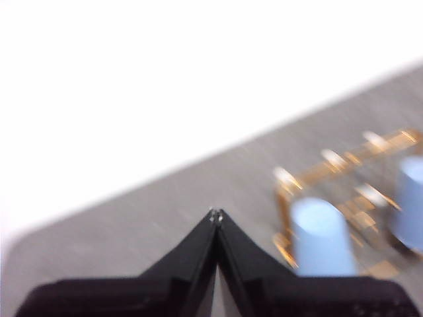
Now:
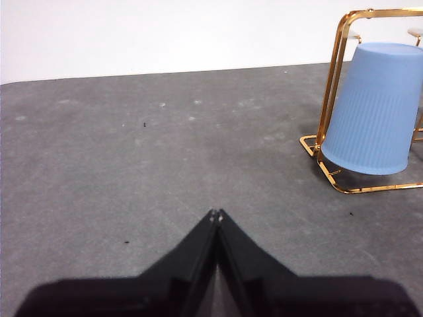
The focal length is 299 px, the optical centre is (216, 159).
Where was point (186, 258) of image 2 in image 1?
on the gripper
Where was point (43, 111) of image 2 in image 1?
[60, 268]
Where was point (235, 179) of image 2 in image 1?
hidden
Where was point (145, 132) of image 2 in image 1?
hidden
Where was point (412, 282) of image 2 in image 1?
out of view
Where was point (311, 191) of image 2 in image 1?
hidden
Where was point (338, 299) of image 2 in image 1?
on the gripper
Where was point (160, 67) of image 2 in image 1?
[139, 178]
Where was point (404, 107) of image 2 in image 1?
[331, 255]
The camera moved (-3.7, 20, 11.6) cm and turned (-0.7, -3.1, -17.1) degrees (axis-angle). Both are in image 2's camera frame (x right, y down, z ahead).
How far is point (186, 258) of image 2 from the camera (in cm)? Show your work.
Same point in image 1: it moves with the camera, so can't triangulate
Depth ≈ 8.7 cm
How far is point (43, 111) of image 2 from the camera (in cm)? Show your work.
Same point in image 1: (60, 268)
Lens distortion: small
Without the rotation = (60, 268) rotated by (0.7, 3.1, 17.1) degrees = (57, 214)
Shift in y = 214 − 111 = 103 px
Pixels from centre = 214 − 159 = 55 px
Depth = (focal length × move down − pixels from centre × move ahead) ÷ shift = (299 × 20 − 55 × 11.6) ÷ 103 = (5980 − 638) ÷ 103 = 5342 ÷ 103 = 51.9 cm
